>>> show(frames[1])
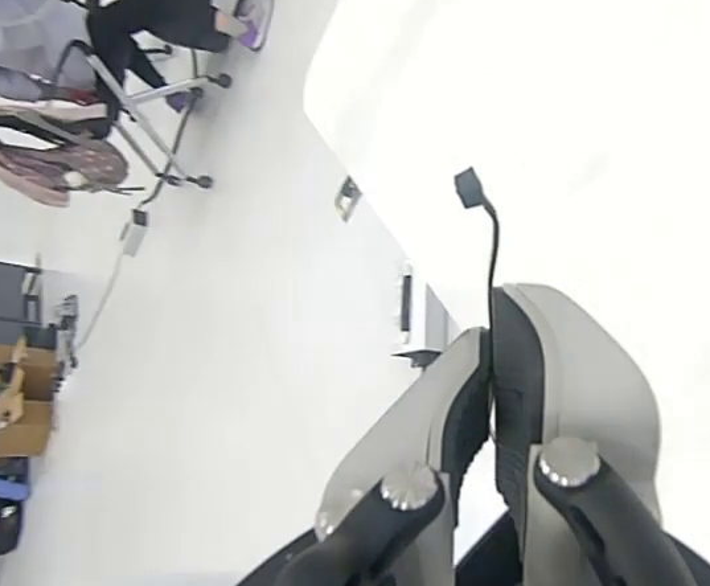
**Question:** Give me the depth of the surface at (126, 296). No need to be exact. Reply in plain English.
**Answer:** The surface at (126, 296) sits 12 ft from the camera.

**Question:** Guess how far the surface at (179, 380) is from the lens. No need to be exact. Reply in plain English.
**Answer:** Measured from the camera, the surface at (179, 380) is 9 ft away.

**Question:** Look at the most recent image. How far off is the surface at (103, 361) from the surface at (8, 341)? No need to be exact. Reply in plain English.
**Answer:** The 3D distance between the surface at (8, 341) and the surface at (103, 361) comes to 3 ft.

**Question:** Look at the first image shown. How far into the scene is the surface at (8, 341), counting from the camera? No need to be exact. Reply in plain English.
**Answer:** The photo places the surface at (8, 341) at a depth of 14 ft.

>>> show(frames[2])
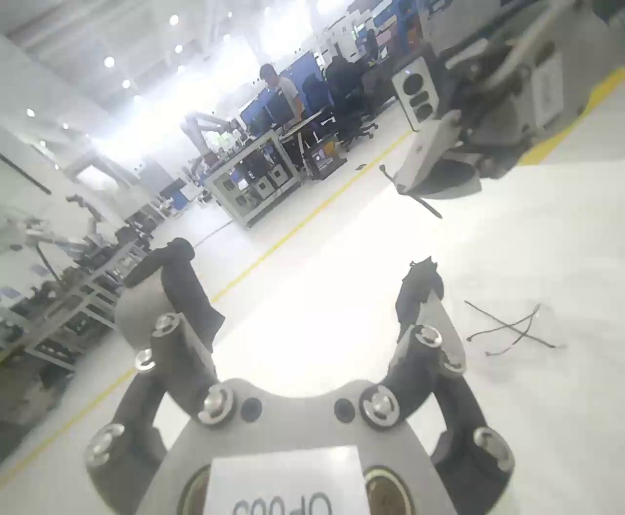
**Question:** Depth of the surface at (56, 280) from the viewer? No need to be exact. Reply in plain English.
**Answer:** The range from the camera to the surface at (56, 280) is 11 ft.

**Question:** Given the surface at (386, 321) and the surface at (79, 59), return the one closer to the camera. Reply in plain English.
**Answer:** Between the surface at (386, 321) and the surface at (79, 59), the lens is nearest to the surface at (386, 321).

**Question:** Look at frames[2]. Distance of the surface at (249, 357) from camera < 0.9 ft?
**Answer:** No

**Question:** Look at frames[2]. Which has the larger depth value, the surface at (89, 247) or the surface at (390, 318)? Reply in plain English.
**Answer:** Between the surface at (390, 318) and the surface at (89, 247), the one that lies farther from the camera is the surface at (89, 247).

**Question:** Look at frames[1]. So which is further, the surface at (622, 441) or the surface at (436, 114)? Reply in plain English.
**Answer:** For the surface at (622, 441) versus the surface at (436, 114), the deeper object is the surface at (436, 114).

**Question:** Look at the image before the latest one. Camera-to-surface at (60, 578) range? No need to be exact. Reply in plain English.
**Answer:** From where the picture was taken, the surface at (60, 578) is about 12 ft away.

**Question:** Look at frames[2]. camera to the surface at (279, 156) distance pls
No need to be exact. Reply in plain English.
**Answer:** The distance between the lens and the surface at (279, 156) is 11 ft.

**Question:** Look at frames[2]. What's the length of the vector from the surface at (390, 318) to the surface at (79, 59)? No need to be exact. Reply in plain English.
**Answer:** Between the surface at (390, 318) and the surface at (79, 59), the distance is 25 ft.

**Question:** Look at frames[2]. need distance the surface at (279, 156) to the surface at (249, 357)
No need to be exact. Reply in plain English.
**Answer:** The estimated distance from the surface at (249, 357) to the surface at (279, 156) is 11 ft.

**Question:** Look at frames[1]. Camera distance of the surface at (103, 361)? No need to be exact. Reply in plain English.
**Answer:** The camera's distance to the surface at (103, 361) comes out to 13 ft.

